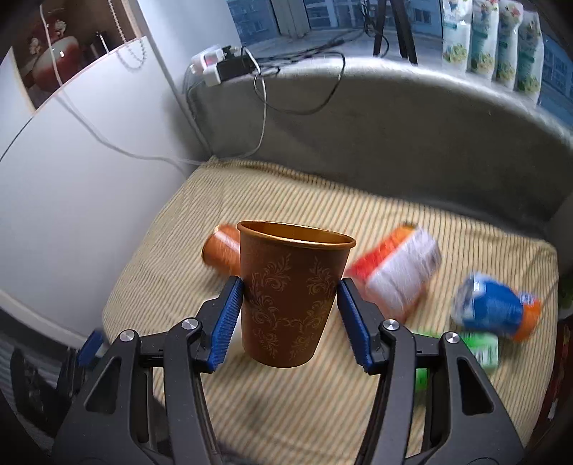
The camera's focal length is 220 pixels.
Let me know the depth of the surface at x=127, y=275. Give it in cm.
approx. 35.9 centimeters
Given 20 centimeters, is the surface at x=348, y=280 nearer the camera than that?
yes
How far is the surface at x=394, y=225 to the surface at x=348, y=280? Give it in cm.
approx. 22.4 centimeters
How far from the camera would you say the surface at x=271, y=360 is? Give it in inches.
approx. 4.3 inches
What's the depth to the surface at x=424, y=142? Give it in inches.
approx. 10.6 inches
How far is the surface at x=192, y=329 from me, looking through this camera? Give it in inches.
approx. 2.8 inches
